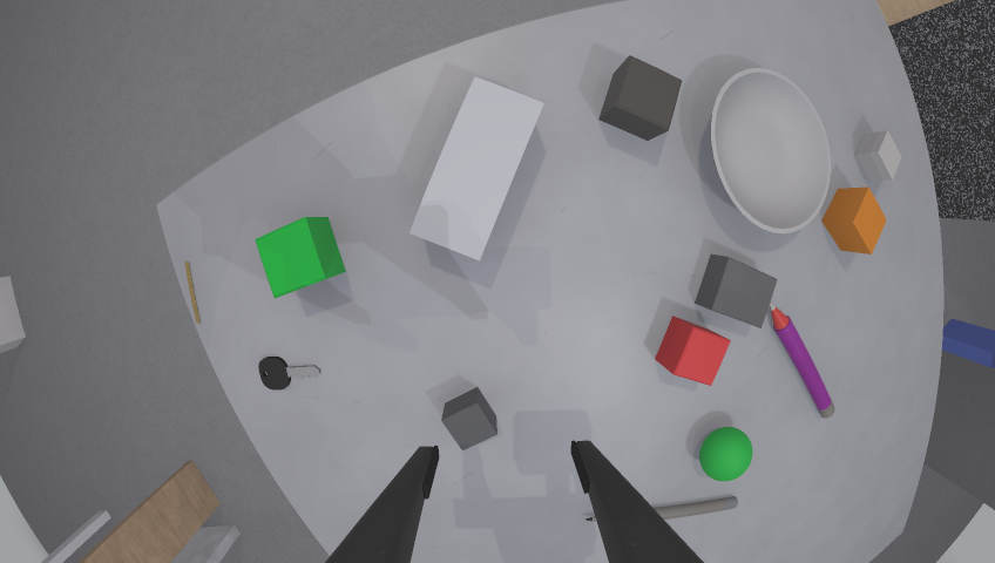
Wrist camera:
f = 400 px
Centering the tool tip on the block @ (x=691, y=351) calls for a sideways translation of 4.3 in to the right.
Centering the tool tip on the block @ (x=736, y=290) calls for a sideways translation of 5.5 in to the right.
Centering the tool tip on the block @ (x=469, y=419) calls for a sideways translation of 0.7 in to the left.
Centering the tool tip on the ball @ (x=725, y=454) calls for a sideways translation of 5.8 in to the right.
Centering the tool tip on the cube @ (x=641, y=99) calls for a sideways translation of 2.8 in to the right.
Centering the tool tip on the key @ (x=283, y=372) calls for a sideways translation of 5.6 in to the left.
